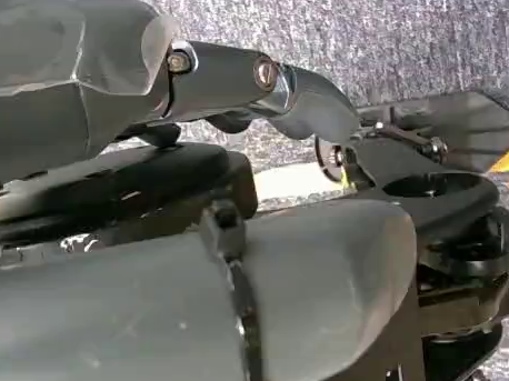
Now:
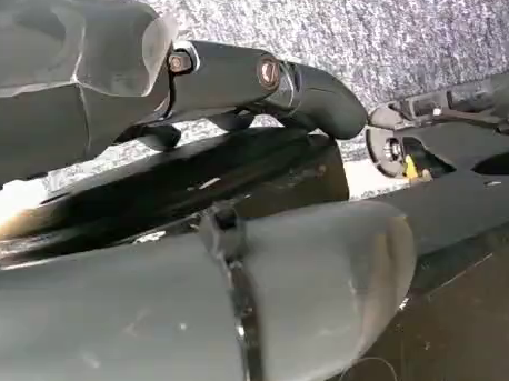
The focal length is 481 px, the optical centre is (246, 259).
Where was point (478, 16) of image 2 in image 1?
[423, 40]
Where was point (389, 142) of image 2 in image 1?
[334, 150]
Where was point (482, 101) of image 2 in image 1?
[422, 119]
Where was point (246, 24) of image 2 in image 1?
[210, 21]
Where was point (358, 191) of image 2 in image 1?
[305, 191]
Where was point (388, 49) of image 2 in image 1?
[341, 61]
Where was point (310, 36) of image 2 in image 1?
[270, 40]
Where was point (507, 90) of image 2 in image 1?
[443, 111]
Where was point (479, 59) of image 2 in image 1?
[421, 80]
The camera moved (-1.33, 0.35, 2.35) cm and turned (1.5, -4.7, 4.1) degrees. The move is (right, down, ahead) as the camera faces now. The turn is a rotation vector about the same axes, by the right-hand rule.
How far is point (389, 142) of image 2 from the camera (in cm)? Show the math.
In image 1: (334, 150)
Lens distortion: small
Without the rotation = (334, 150) rotated by (-1.5, 4.7, -4.1) degrees = (367, 154)
Shift in x = 367 - 389 = -22 px
Pixels from centre = 367 - 246 = 121 px
Depth = (focal length · move right - pixels from centre · move ahead) / shift = (481 · (-1.33) - 121 · 2.35) / (-22) = (-639.73 - 284.35) / (-22) = -924.08 / (-22) = 42.0 cm
